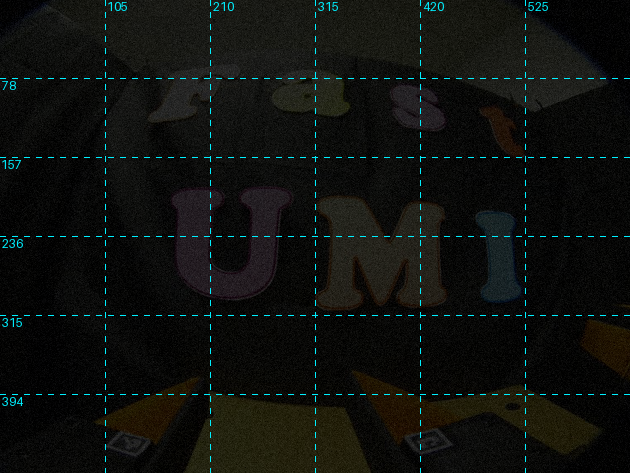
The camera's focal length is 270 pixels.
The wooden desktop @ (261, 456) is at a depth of 336 mm.
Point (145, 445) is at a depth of 47 mm.
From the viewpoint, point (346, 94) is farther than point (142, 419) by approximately 692 mm.
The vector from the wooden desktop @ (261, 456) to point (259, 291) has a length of 422 mm.
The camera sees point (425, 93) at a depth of 784 mm.
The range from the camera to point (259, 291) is 594 mm.
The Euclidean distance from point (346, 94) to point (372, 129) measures 171 mm.
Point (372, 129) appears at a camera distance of 736 mm.
